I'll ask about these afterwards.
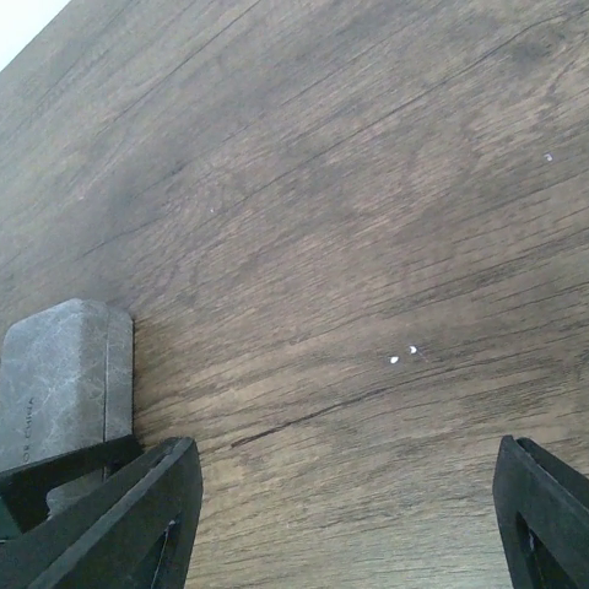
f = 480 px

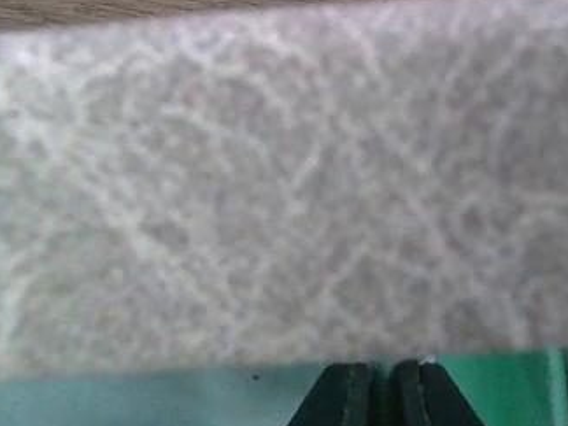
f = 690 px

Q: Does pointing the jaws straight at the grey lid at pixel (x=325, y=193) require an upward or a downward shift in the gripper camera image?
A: The gripper should go up.
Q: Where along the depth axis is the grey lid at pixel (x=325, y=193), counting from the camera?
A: Depth: 31 millimeters.
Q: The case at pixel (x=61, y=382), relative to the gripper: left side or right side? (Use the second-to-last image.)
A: Pretty sure it's left.
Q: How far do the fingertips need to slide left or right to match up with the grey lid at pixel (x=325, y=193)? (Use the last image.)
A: 3 millimeters to the left, more or less.
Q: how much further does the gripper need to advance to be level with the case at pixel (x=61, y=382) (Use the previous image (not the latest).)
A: Roughly 106 millimeters ahead of the tips.
